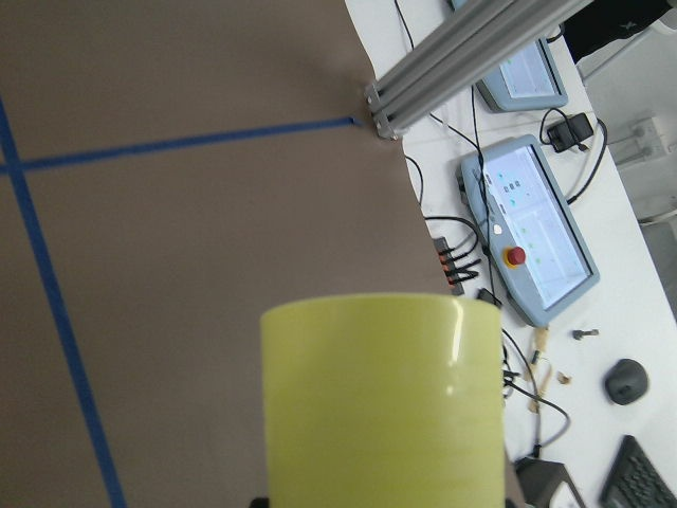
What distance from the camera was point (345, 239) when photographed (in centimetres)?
53.1

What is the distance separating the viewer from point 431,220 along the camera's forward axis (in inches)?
29.14

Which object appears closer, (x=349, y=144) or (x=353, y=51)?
(x=349, y=144)

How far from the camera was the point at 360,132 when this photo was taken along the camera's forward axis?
0.576 meters

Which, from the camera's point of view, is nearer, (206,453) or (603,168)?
(206,453)

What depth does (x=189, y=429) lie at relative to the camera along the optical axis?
0.407 metres

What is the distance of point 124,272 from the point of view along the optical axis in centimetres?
40.9

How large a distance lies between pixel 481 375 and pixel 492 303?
66.4 centimetres

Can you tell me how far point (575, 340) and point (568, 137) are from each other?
0.397m

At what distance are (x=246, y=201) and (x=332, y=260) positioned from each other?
0.356ft

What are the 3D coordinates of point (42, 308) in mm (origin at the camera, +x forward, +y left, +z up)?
(373, 227, -43)

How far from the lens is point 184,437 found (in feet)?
1.324

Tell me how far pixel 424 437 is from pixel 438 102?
0.457 metres

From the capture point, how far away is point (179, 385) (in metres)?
0.411

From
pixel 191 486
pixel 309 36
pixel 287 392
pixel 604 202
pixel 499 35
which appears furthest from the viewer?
pixel 604 202

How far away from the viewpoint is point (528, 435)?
2.447 ft

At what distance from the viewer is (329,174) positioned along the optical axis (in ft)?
1.773

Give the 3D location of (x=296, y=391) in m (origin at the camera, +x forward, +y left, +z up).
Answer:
(0.122, 0.011, -0.035)

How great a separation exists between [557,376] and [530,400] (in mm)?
82

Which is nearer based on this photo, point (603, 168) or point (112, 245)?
point (112, 245)

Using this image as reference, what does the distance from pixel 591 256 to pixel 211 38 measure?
0.739 meters

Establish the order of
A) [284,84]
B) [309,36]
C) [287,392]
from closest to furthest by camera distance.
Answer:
[287,392] → [284,84] → [309,36]

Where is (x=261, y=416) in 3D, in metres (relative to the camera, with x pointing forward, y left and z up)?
(0.440, 0.070, -0.148)
